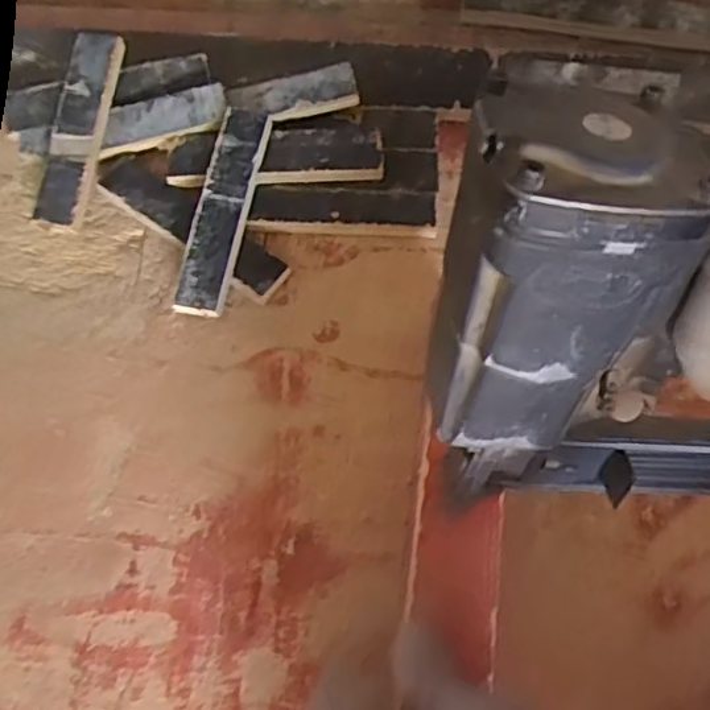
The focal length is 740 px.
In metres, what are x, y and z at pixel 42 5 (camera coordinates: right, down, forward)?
(-0.275, -0.308, 0.652)

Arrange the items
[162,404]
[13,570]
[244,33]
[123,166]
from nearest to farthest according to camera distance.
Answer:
[13,570] < [162,404] < [123,166] < [244,33]

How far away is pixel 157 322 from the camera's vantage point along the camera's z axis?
0.525m

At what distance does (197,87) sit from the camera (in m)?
0.569

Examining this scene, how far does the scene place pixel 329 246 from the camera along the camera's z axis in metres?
0.563

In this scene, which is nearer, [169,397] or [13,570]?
[13,570]

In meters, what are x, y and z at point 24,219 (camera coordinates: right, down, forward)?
(-0.249, -0.102, 0.557)

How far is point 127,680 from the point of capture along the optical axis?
435 millimetres

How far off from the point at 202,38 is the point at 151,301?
9.76 inches

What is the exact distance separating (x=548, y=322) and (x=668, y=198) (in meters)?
0.058

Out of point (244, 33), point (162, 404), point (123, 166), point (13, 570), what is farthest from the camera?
point (244, 33)

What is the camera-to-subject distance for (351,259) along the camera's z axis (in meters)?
0.558

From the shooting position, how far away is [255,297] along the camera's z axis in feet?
1.763

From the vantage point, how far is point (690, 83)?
57.2 cm

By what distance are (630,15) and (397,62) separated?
216 mm

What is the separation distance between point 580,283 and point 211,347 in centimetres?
32.5

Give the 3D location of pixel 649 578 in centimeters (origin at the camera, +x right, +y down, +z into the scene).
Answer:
(18.9, 14.3, 47.4)

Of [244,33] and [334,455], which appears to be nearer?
[334,455]

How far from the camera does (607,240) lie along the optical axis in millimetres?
233

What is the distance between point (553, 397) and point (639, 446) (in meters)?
0.110

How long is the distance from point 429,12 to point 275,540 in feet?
1.657

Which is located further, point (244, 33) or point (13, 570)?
point (244, 33)

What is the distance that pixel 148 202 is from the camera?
1.811ft
